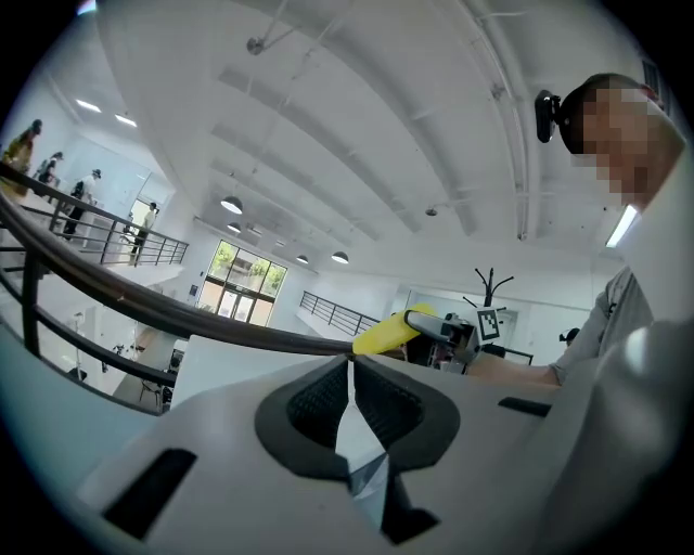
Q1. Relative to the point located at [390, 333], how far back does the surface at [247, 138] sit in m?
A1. Looks like 2.45 m.

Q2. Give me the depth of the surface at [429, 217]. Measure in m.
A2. I'd estimate 3.70 m.

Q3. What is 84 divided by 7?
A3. It is 12.

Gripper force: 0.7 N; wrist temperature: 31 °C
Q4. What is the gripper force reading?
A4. The gripper force is 0.7 N.

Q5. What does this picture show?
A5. It shows a fisheye view from a gripper in a large white indoor space, with a person on the right and more people on a balcony on the left.

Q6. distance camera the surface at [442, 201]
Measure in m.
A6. That's 2.96 m.

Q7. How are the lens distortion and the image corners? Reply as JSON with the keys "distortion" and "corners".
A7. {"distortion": "strong fisheye", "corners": "dark"}

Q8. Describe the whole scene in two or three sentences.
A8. A wide-angle view shows a bright, white-walled building with an upper level, dark railings and an arched ceiling with hanging lamps. A person wearing a head-mounted device is on the right, near a yellow object, and several other people stand along a balcony on the left. Dark gripper parts and a pale surface fill the foreground, and large windows show greenery outside.

